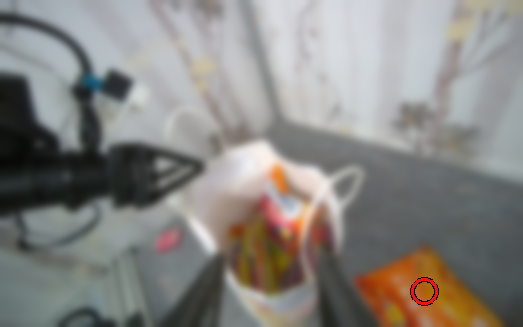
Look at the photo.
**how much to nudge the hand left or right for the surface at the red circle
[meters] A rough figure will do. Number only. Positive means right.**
0.26

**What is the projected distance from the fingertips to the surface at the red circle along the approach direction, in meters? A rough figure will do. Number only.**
0.11

